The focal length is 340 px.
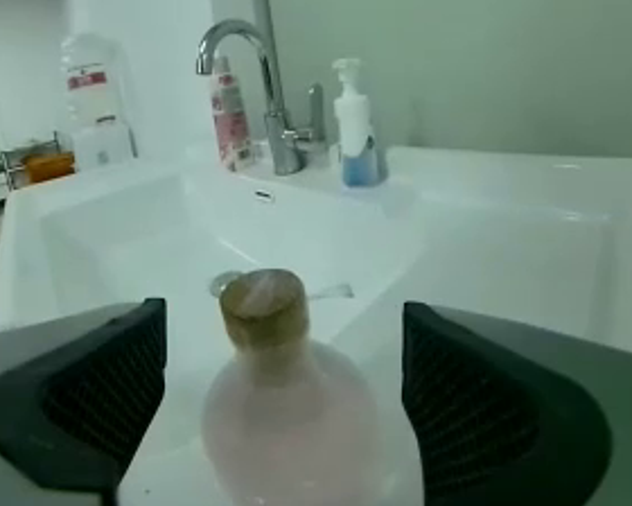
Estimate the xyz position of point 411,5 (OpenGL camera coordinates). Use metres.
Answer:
(0.176, 0.398, -0.464)

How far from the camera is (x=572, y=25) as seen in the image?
0.334 metres

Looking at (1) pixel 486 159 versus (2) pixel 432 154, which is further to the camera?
(2) pixel 432 154

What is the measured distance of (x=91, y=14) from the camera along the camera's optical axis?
58.18 inches

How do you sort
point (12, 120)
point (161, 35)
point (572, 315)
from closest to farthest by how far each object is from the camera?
1. point (572, 315)
2. point (161, 35)
3. point (12, 120)

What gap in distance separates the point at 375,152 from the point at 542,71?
272mm

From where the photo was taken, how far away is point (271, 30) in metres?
0.711

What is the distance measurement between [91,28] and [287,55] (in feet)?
6.041

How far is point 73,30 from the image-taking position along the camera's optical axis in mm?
2125

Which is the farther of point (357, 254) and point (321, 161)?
point (321, 161)

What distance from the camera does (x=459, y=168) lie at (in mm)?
400

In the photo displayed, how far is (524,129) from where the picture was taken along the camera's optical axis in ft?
1.482

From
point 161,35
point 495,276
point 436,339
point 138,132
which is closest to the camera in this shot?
point 436,339

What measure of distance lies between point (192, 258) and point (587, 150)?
0.654 m

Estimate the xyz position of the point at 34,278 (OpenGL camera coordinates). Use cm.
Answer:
(-30.3, -5.0, -31.7)

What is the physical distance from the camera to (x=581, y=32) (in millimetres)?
331

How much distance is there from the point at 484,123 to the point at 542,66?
12.5cm

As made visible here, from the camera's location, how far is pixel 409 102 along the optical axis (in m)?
0.564

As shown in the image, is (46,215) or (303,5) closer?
(46,215)

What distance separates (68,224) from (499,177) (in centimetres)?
72.1

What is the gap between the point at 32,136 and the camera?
3134 mm

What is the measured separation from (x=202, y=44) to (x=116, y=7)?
1.316 metres

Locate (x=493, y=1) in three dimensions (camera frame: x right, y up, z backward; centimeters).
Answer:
(27.5, 34.1, -38.1)
